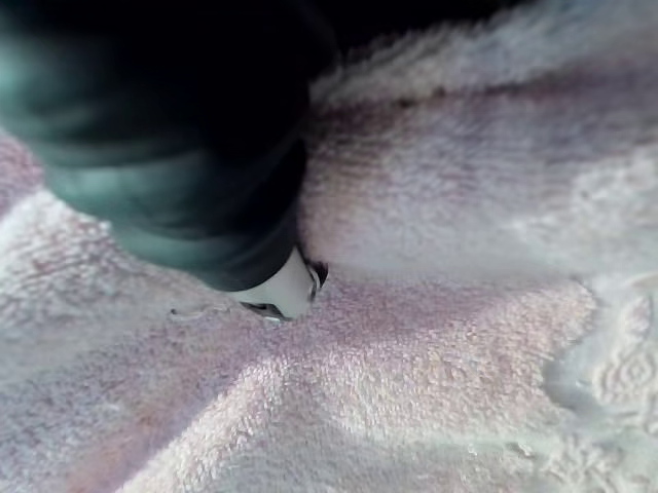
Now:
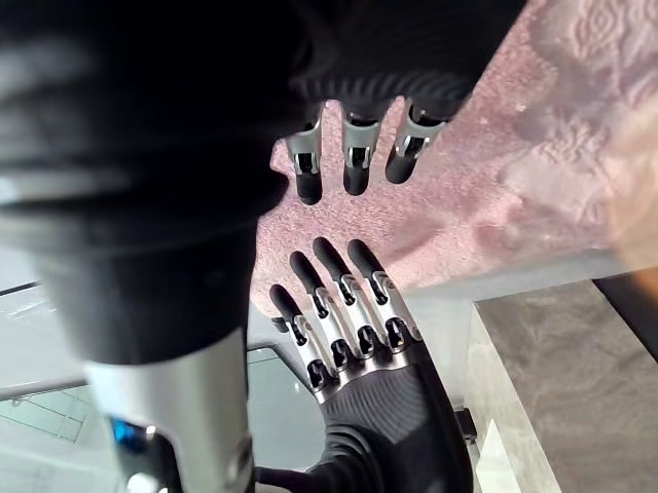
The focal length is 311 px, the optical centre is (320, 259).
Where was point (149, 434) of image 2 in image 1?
moved
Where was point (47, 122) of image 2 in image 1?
moved
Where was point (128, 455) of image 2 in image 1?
moved
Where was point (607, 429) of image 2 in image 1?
out of view
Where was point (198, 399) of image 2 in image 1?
moved
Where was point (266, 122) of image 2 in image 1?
on the gripper
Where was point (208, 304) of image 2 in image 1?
on the gripper
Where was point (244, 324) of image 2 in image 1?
on the gripper
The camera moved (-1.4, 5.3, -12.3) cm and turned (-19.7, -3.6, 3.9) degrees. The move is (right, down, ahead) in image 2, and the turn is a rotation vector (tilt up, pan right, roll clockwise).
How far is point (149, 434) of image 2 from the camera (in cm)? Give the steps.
Same point in image 1: it moved, so can't triangulate
Depth ≈ 5.9 cm
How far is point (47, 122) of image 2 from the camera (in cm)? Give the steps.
Same point in image 1: it moved, so can't triangulate
Depth ≈ 3.7 cm
